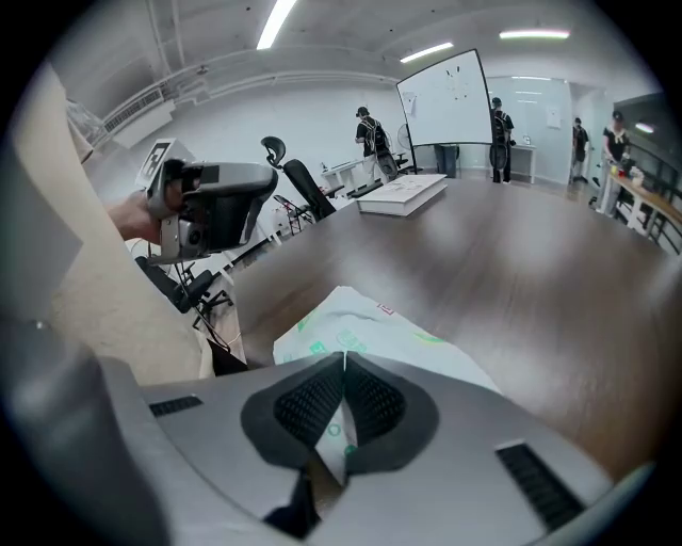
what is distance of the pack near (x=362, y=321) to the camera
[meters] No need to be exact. 0.14 m
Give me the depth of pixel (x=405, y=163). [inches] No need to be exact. 158 in
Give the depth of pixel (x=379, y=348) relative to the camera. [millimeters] 116 mm
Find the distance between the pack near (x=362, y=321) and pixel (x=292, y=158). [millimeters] 3544 mm
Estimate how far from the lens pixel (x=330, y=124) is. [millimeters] 2727 mm
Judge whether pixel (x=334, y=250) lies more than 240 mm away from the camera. Yep
